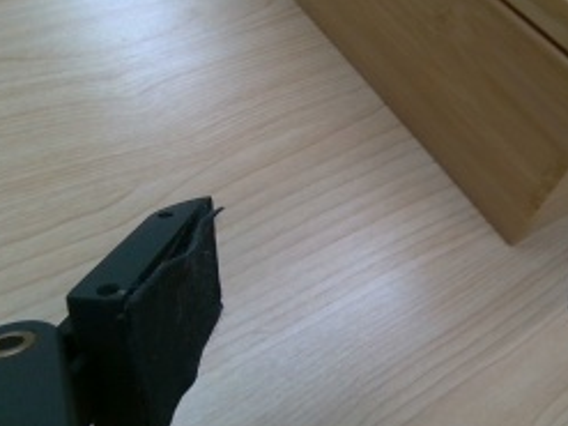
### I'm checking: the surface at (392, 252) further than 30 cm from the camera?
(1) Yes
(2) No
2

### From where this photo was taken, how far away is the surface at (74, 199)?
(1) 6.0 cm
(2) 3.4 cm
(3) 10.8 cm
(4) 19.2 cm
4

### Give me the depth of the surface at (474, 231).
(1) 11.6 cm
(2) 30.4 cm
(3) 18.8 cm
3

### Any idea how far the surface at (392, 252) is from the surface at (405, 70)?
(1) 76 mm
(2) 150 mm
1

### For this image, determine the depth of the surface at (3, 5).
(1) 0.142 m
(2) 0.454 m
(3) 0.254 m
3

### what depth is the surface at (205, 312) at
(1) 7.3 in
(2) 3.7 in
2

